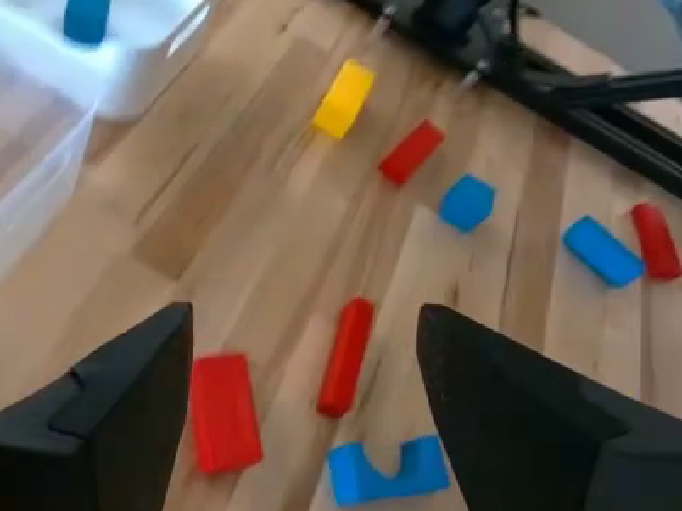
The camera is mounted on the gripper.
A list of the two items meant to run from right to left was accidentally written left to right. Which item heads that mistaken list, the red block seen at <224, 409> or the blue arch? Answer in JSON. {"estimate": "the red block"}
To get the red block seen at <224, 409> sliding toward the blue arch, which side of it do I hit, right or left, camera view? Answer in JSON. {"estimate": "left"}
